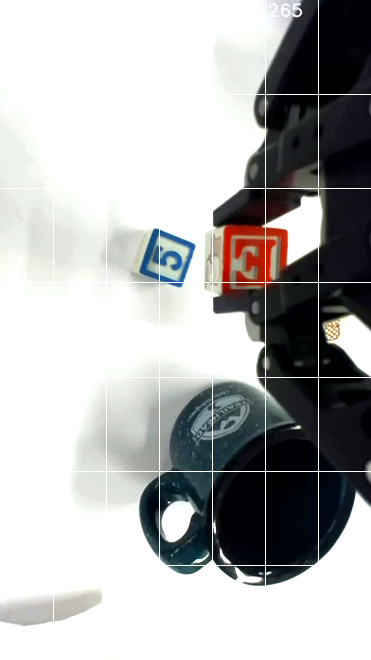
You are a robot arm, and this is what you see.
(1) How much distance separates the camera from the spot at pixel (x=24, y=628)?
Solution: 25.9 cm.
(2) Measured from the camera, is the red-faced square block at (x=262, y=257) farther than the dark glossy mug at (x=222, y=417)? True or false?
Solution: False.
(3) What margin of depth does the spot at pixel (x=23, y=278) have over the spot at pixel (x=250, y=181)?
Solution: 11.1 cm.
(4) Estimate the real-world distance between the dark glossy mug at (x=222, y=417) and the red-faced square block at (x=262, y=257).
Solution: 12.3 cm.
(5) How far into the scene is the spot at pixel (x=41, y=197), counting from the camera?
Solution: 23.5 cm.
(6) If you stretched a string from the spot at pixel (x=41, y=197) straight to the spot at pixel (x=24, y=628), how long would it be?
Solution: 28.8 cm.
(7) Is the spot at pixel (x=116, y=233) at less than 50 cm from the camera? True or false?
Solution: True.
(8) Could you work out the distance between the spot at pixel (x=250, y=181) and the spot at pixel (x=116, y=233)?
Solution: 14.3 cm.
